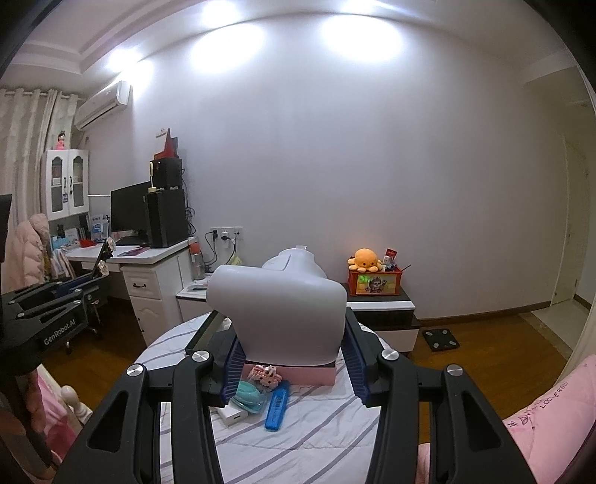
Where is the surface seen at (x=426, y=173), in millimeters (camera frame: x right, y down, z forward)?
(901, -555, 1292)

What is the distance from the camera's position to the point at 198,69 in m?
1.23

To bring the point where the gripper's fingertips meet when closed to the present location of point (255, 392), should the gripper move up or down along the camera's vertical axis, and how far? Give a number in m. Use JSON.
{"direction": "down", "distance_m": 0.175}

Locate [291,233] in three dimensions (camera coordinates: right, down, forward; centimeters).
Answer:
(-0.9, -14.5, 151.4)

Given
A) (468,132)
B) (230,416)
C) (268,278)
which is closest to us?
(268,278)

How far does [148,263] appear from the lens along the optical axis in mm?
1101

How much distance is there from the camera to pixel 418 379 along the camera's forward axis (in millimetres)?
62

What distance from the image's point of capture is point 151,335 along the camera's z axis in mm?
1264

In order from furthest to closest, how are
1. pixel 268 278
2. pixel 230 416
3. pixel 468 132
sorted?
pixel 468 132 > pixel 230 416 > pixel 268 278

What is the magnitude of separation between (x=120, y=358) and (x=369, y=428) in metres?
1.72

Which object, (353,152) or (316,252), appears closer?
(353,152)

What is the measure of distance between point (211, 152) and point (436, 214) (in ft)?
5.33

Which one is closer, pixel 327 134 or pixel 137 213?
pixel 327 134

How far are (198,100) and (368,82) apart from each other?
48.11 inches

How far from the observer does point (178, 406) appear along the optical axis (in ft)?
0.16

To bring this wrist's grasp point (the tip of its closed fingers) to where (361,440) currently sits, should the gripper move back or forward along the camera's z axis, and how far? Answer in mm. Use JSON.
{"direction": "forward", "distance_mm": 106}

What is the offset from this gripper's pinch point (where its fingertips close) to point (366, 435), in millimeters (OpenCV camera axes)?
(104, 222, 114)

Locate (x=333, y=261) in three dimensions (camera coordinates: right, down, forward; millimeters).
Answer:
(269, 37, 1533)

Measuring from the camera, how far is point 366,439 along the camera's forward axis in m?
0.24

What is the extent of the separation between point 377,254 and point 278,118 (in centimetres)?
111.8

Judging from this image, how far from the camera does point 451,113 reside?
3.708ft

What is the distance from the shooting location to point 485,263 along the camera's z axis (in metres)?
1.38

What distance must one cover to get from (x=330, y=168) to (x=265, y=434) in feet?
4.60

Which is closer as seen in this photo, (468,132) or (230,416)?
(230,416)

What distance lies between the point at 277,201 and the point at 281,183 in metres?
0.12

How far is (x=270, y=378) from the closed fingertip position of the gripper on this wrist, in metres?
0.27

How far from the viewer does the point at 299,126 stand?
1.31m
